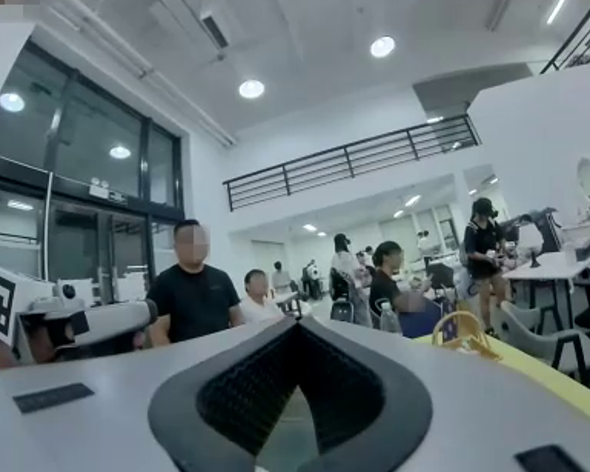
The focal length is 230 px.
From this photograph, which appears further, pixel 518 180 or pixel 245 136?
pixel 245 136

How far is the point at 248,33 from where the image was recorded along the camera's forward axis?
3.30 m

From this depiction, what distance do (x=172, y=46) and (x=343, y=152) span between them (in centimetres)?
402.8

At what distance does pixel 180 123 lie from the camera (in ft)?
13.29

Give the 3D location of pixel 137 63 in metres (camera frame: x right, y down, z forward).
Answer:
(-2.535, -2.618, 2.666)

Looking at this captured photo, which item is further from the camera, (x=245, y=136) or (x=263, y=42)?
(x=245, y=136)

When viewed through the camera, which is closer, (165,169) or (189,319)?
(189,319)

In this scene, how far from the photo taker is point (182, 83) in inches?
155.46

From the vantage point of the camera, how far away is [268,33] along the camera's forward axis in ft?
11.08

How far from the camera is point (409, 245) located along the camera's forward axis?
7.65 metres

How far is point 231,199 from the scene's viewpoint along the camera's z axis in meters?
5.40

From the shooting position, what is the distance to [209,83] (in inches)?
167.96

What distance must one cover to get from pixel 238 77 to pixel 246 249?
406.7 cm

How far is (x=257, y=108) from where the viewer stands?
524.0cm

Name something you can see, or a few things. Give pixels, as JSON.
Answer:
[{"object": "basket", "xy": [469, 334]}]

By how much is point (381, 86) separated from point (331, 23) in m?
2.04

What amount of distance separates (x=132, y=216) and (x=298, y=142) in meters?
3.73

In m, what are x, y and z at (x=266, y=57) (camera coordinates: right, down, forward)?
(-0.617, -3.629, 3.931)
